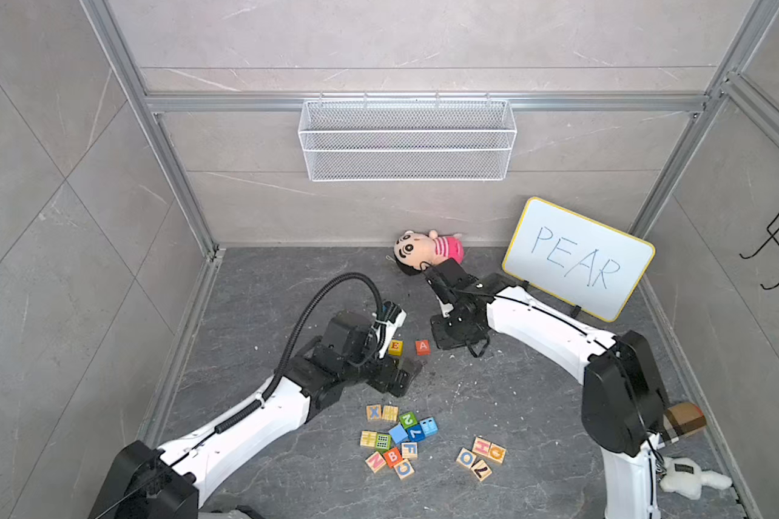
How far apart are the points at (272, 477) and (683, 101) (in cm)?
113.9
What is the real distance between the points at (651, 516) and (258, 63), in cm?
103.5
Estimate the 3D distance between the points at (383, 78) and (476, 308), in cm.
53.6
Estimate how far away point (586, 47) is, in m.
0.869
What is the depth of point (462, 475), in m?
0.849
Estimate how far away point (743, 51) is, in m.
0.851
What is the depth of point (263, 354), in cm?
102.0
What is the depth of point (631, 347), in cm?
53.4
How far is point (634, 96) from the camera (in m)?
0.948
